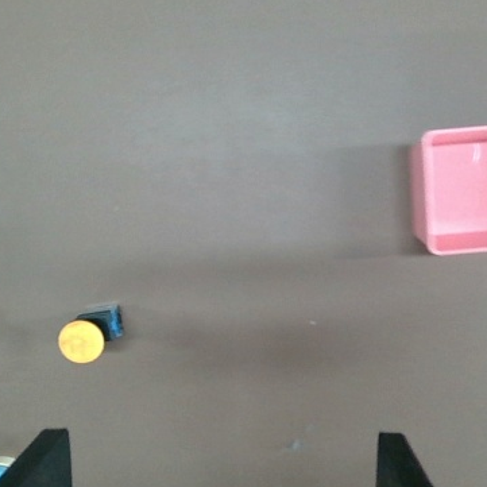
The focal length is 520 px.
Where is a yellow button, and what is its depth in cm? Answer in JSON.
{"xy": [81, 340], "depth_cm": 46.3}
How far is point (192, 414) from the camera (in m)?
0.555
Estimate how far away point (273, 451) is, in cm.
56.2
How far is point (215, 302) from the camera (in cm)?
53.9
